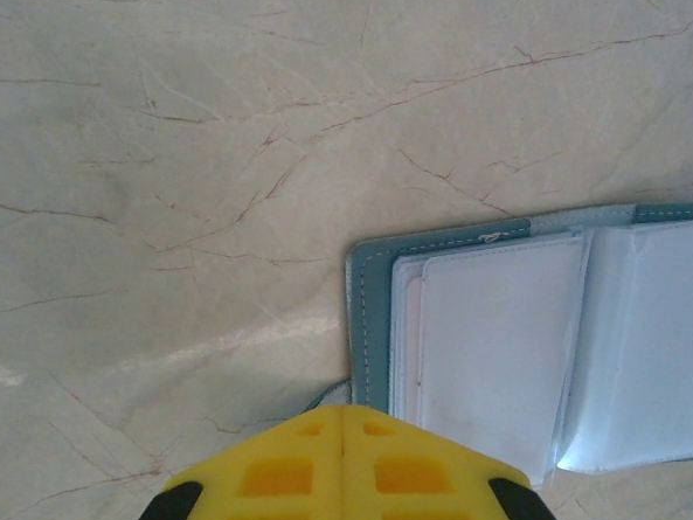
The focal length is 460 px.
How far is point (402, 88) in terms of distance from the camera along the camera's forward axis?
0.11 meters

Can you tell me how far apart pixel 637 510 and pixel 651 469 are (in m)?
0.02

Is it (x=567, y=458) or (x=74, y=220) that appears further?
(x=567, y=458)

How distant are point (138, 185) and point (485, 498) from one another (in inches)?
3.40

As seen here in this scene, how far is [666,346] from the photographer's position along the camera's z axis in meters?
0.16

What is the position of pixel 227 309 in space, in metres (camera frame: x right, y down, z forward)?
(-0.029, 0.012, 0.113)

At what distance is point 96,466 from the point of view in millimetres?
112

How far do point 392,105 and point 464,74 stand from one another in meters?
0.02

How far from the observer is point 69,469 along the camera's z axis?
109mm

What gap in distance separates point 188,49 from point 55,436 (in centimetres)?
9.3

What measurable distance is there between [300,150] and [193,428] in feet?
0.25

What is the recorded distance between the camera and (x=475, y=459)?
0.07 meters

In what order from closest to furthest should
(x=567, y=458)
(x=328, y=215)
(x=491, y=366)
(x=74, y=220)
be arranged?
(x=74, y=220), (x=328, y=215), (x=491, y=366), (x=567, y=458)

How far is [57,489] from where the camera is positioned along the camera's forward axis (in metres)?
0.11

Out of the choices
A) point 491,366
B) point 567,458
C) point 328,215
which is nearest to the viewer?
point 328,215

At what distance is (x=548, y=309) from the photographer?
0.466 feet

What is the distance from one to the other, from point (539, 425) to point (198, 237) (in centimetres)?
12.7

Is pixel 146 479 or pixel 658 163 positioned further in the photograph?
pixel 658 163

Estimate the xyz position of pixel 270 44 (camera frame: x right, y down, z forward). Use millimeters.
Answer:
(-16, -47, 98)

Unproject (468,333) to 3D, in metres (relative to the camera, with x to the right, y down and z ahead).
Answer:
(0.035, 0.021, 0.133)

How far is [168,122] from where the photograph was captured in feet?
0.31

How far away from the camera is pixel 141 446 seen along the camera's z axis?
115 mm

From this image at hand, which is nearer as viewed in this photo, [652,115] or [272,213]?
[272,213]
